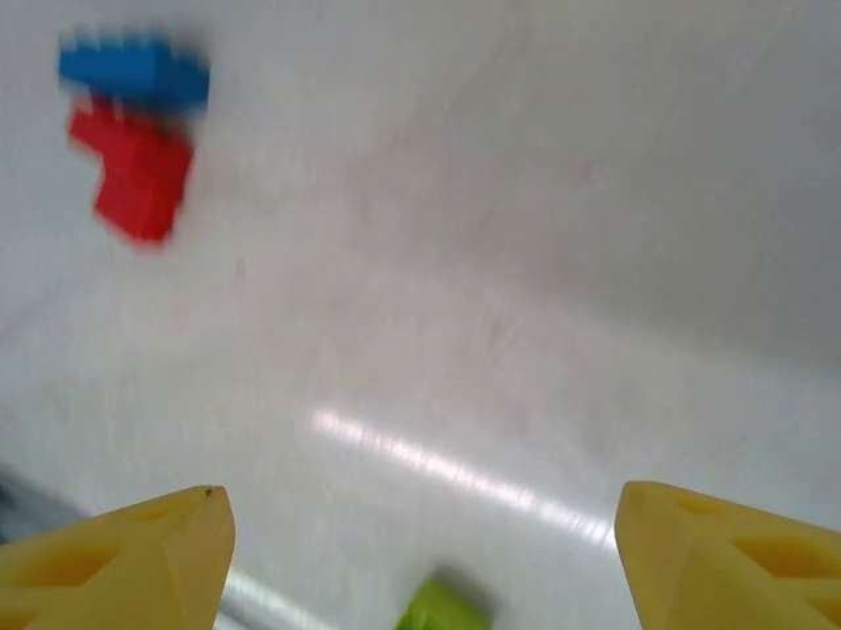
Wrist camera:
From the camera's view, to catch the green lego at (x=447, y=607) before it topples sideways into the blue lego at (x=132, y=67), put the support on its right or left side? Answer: left
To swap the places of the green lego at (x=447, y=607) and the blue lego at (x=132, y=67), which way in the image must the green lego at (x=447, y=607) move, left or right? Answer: left
